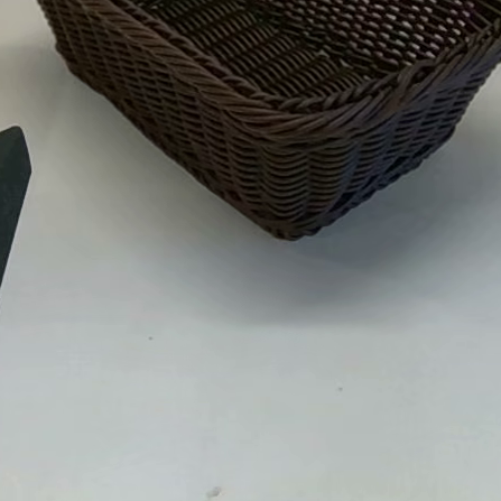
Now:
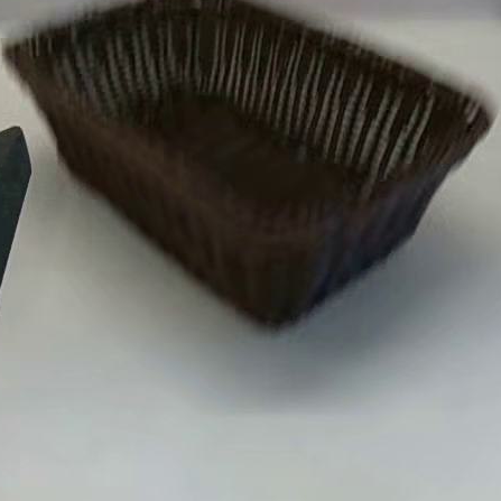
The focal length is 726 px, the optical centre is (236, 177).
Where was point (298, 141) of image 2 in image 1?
[323, 31]
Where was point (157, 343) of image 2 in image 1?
[161, 247]
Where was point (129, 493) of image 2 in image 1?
[126, 408]
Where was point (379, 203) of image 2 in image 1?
[419, 92]
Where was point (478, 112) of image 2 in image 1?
out of view
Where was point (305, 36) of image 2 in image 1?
out of view
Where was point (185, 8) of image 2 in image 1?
out of view
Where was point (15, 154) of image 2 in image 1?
on the gripper
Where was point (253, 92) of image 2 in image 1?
out of view
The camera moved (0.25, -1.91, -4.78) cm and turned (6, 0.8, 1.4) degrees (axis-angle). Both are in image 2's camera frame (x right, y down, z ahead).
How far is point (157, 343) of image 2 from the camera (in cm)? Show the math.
In image 1: (161, 247)
Lens distortion: small
Without the rotation = (161, 247) rotated by (-6, -0.8, -1.4) degrees = (152, 327)
Parallax in y = 327 - 343 = -16 px
Pixels from centre = 327 - 177 = 150 px
Depth = (focal length * move down - pixels from centre * move ahead) / parallax = (726 * (-1.91) - 150 * (-4.78)) / (-16) = (-1386.66 - (-717)) / (-16) = -669.66 / (-16) = 41.9 cm
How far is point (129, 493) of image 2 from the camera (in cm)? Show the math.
In image 1: (126, 408)
Lens distortion: small
Without the rotation = (126, 408) rotated by (-6, -0.8, -1.4) degrees = (118, 498)
Parallax in x = 118 - 129 = -11 px
Pixels from centre = 118 - 236 = -118 px
Depth = (focal length * move right - pixels from centre * move ahead) / parallax = (726 * 0.25 - (-118) * (-4.78)) / (-11) = (181.5 - 564.04) / (-11) = -382.54 / (-11) = 34.8 cm
